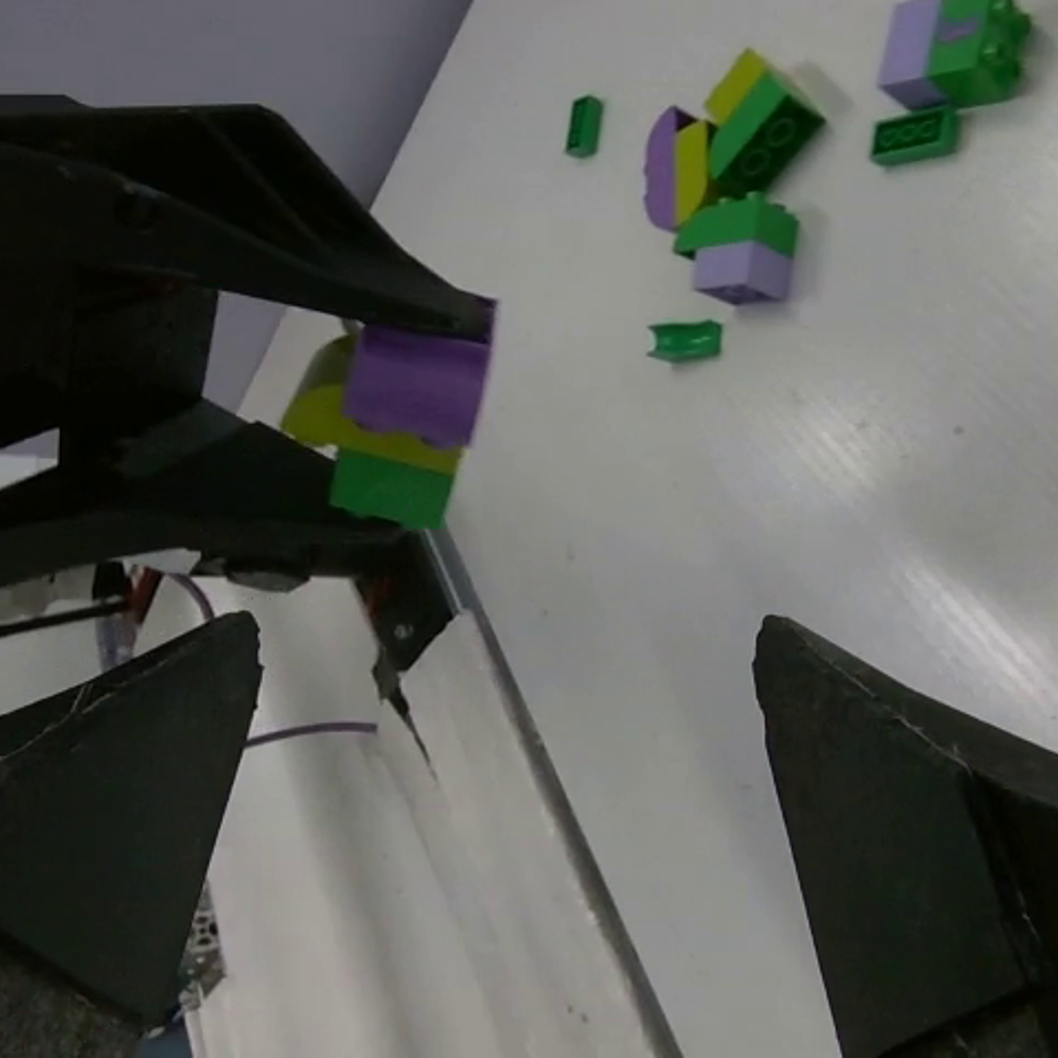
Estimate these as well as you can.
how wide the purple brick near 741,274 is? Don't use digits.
one inch

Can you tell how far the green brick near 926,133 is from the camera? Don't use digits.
thirteen inches

